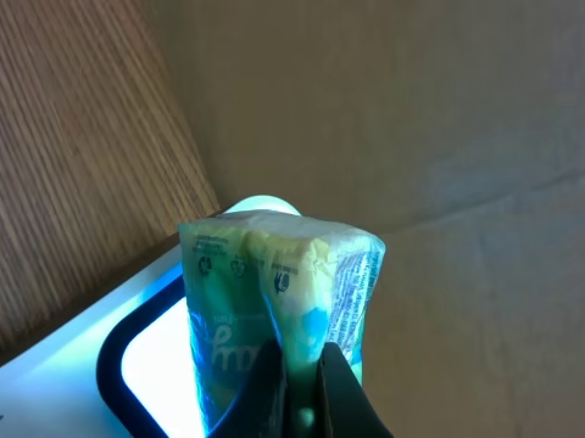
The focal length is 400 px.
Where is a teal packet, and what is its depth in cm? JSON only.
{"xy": [282, 269], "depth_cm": 8.4}
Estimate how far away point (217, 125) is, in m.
0.258
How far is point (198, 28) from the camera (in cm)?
25.7
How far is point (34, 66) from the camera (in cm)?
17.8
